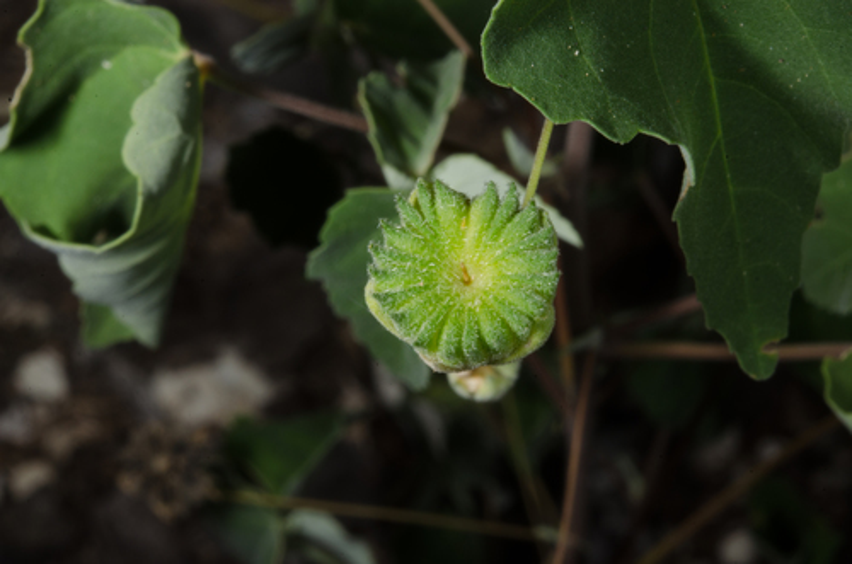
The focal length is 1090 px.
Can you estimate how wide the green fruit capsule at column 466, row 276 actually is? I need it in centimetres.
1.5 cm.

Is it the green fruit capsule at column 466, row 276 or the blurred leaf at column 351, row 276 that's farther from the camera?
A) the green fruit capsule
B) the blurred leaf
B

From this vantage point, how far off is the hairy stem at column 539, row 161?
A) 19.8 cm
B) 9.0 cm
C) 43.3 cm
B

